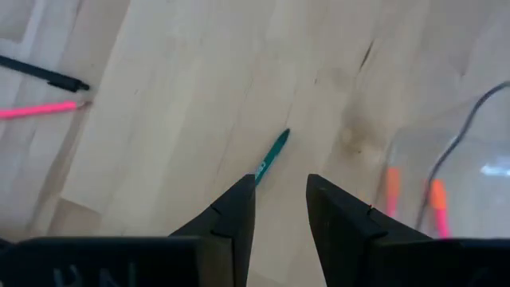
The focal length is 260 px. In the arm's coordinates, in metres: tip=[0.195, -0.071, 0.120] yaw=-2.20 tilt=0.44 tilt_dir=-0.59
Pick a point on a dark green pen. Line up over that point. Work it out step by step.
Dark green pen: at (280, 142)
Going straight down, the gripper lands at: (271, 179)
Offset right in the picture ≈ 0.008 m
Offset up in the picture ≈ 0.034 m
Picture right, in the arm's axes = (cos(yaw), sin(yaw)) = (cos(-2.20), sin(-2.20)) = (-0.589, -0.808)
Picture up, in the arm's axes = (-sin(yaw), cos(yaw)) = (0.808, -0.589)
Move = offset right × picture right + offset up × picture up = 0.008 × (-0.589, -0.808) + 0.034 × (0.808, -0.589) = (0.023, -0.026) m
Target = tip + move = (0.195, -0.071) + (0.023, -0.026) = (0.218, -0.097) m
Distance to move = √(0.023² + (-0.026)²) = 0.035 m
Lined up to begin with (within 0.02 m)? 0.035 ≥ 0.02, so no
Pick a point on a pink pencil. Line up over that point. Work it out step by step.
Pink pencil: at (68, 106)
Going straight down, the gripper lands at: (271, 179)
Offset right in the picture ≈ -0.203 m
Offset up in the picture ≈ 0.072 m
Picture right, in the arm's axes = (cos(yaw), sin(yaw)) = (cos(-2.20), sin(-2.20)) = (-0.589, -0.808)
Picture up, in the arm's axes = (-sin(yaw), cos(yaw)) = (0.808, -0.589)
Move = offset right × picture right + offset up × picture up = -0.203 × (-0.589, -0.808) + 0.072 × (0.808, -0.589) = (0.178, 0.122) m
Target = tip + move = (0.195, -0.071) + (0.178, 0.122) = (0.373, 0.051) m
Distance to move = √(0.178² + 0.122²) = 0.216 m
Lined up to begin with (within 0.02 m)? 0.216 ≥ 0.02, so no
